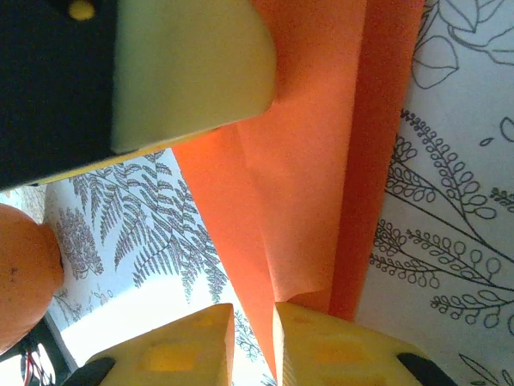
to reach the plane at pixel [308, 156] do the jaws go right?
Yes.
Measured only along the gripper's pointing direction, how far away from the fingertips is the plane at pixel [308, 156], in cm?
1.0
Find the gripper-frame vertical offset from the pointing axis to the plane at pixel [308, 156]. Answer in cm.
4.4 up
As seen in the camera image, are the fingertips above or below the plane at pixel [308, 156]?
Below.
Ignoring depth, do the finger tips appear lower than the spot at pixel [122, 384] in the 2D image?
No.
